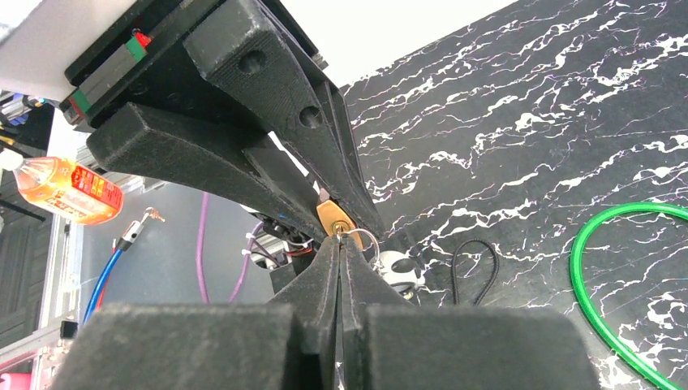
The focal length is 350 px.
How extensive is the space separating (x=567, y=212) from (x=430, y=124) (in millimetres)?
254

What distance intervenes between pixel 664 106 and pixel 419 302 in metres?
0.464

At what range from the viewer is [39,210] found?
2027 mm

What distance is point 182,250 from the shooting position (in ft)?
2.106

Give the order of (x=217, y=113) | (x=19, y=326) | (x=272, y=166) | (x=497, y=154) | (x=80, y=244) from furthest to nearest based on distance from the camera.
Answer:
(x=19, y=326)
(x=80, y=244)
(x=497, y=154)
(x=272, y=166)
(x=217, y=113)

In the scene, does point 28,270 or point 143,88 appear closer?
point 143,88

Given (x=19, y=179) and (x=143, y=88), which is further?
(x=19, y=179)

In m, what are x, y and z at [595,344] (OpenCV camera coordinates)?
(0.297, 0.171, 0.411)

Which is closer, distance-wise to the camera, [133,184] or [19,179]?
[19,179]

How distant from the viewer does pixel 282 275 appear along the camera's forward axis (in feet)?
1.841

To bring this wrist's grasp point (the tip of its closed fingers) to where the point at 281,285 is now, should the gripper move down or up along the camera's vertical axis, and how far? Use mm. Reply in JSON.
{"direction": "down", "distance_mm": 118}

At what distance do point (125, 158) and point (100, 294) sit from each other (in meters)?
0.685

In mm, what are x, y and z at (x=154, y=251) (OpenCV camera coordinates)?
(-358, 99, 659)

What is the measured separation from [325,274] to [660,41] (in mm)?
745

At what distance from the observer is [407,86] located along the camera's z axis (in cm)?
67.0

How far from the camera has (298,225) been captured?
0.167 metres

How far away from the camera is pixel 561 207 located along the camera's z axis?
1.607ft

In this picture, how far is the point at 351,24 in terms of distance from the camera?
0.660m

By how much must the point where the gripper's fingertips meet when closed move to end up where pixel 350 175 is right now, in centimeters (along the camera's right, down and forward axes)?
(0.4, -2.9, 0.6)

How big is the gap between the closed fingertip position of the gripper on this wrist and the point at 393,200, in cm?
42.8

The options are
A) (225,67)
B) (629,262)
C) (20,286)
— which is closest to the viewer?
(225,67)

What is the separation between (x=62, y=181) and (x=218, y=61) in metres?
0.698

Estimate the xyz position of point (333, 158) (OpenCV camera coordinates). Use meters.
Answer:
(-0.005, -0.016, 0.143)

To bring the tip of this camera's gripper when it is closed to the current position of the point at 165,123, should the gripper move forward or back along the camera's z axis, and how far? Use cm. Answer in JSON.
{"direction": "back", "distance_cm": 3.6}

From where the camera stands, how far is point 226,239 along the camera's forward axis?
0.625m

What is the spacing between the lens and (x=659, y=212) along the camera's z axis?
453mm

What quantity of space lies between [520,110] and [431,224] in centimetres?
24.9
